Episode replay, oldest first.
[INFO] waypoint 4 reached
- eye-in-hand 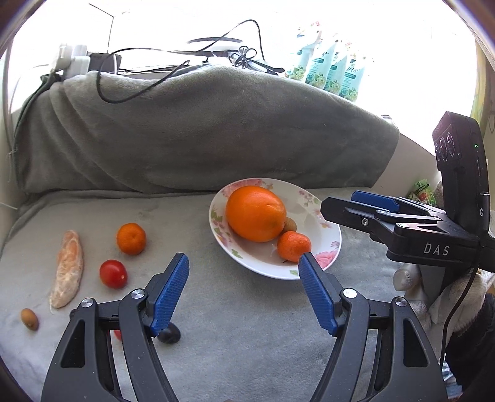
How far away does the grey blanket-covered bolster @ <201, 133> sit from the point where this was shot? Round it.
I'd estimate 0.23m.
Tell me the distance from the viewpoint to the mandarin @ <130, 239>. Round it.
Maybe 0.18m.
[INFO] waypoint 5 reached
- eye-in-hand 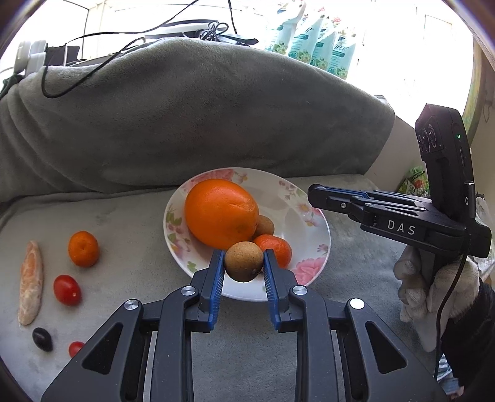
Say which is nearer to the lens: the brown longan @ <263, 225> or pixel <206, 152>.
Going with the brown longan @ <263, 225>.
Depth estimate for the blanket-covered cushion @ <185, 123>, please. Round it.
The camera is 0.19m from the blanket-covered cushion @ <185, 123>.
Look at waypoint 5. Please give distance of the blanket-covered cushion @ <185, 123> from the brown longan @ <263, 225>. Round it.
That's roughly 0.14m.
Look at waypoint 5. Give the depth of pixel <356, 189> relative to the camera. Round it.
It's 0.34m away.
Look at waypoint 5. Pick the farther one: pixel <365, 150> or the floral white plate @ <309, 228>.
It's pixel <365, 150>.
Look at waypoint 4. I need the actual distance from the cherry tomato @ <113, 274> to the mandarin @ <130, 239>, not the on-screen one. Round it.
Roughly 0.05m.
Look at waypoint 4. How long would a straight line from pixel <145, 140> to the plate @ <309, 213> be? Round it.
About 0.26m, straight-line.
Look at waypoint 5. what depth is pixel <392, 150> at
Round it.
That's 0.40m.
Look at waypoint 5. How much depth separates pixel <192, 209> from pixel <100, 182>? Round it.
The gap is 0.04m.
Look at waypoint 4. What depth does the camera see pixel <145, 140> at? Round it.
About 0.22m.
